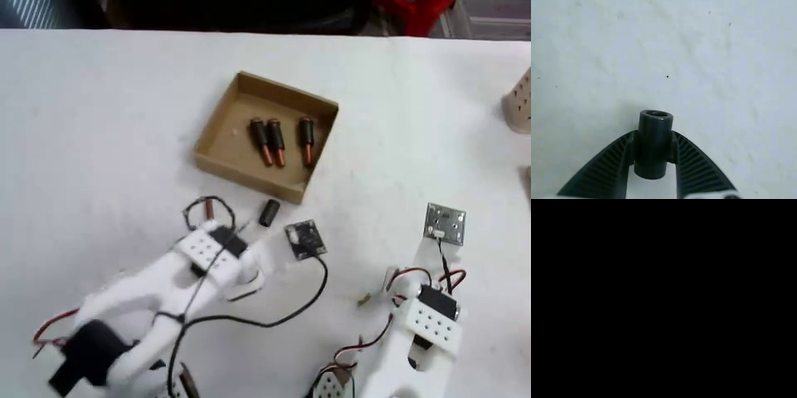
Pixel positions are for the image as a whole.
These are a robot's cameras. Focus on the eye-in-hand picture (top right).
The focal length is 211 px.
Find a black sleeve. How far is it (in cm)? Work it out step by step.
Pixel: (653, 142)
Endpoints: (655, 110), (655, 178)
Size in pixels = 178 - 110 = 68 px
Actual size ≈ 3.8 cm
Distance = focal length × actual size / size in pixels = 211 × 3.8 / 68 = 11.8 cm
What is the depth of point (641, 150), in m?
0.118
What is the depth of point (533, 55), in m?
0.126
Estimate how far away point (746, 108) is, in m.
0.136
